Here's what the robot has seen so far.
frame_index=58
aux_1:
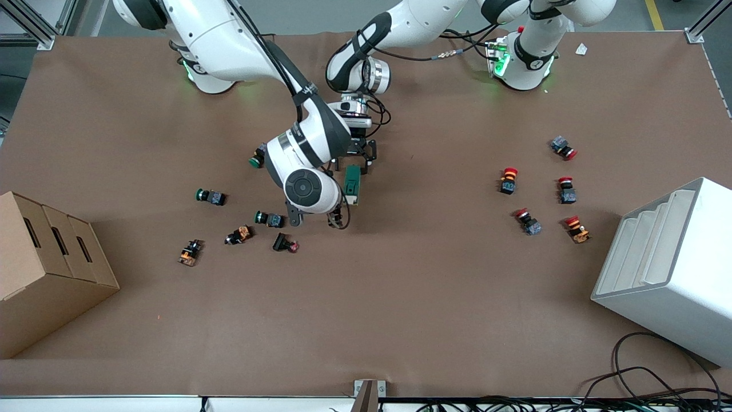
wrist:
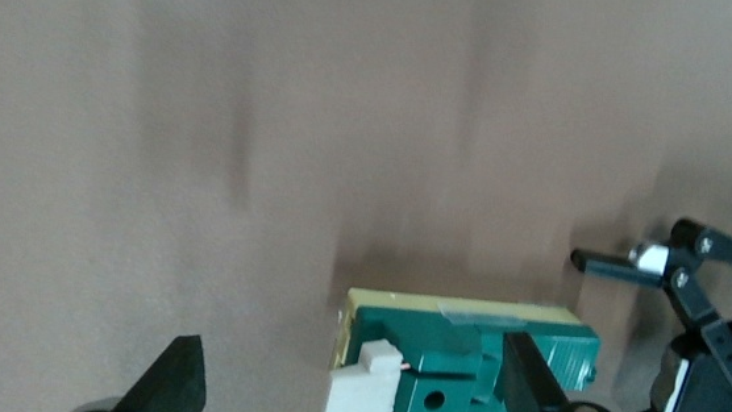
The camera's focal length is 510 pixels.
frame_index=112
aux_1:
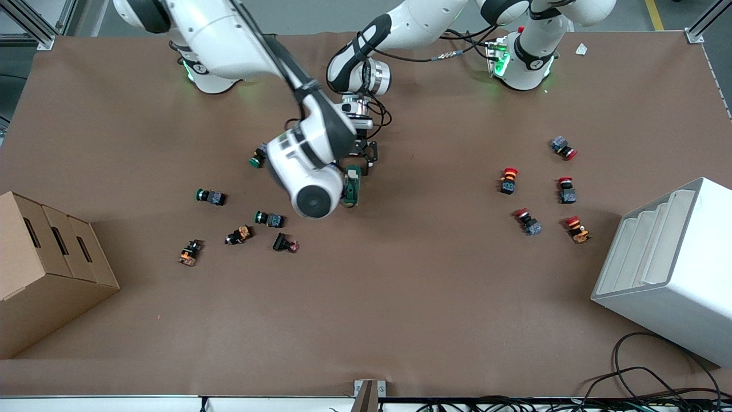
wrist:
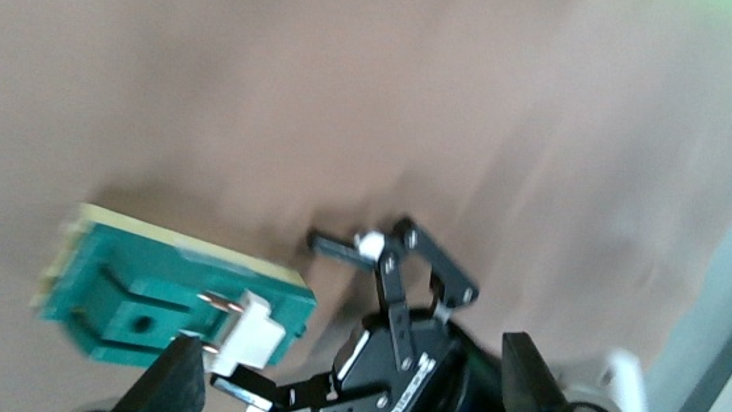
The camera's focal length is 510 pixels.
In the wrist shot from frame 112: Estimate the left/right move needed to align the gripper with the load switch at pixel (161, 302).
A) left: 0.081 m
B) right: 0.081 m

A

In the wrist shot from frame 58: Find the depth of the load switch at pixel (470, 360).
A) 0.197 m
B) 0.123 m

A

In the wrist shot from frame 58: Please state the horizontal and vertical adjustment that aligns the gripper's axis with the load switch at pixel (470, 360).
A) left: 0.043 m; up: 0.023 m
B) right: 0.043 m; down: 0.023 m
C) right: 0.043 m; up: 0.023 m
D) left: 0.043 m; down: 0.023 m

B

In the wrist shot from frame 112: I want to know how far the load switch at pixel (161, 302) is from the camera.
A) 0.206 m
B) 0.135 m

A

